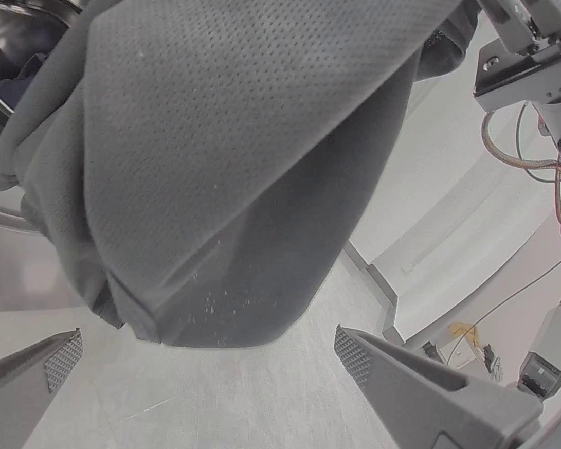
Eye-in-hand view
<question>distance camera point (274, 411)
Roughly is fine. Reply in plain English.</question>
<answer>I'd estimate 62 cm.</answer>
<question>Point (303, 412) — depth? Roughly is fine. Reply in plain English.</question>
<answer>Point (303, 412) sits about 70 cm away.</answer>
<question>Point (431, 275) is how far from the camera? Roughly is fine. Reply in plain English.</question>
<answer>I'd say 238 cm.</answer>
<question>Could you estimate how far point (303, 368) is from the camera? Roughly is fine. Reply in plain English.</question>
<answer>Point (303, 368) sits about 84 cm away.</answer>
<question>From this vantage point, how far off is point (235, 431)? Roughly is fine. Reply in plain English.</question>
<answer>About 50 cm from the camera.</answer>
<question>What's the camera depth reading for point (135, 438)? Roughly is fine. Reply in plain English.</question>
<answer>33 cm or so.</answer>
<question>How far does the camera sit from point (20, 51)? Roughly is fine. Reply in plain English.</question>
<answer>Around 23 cm.</answer>
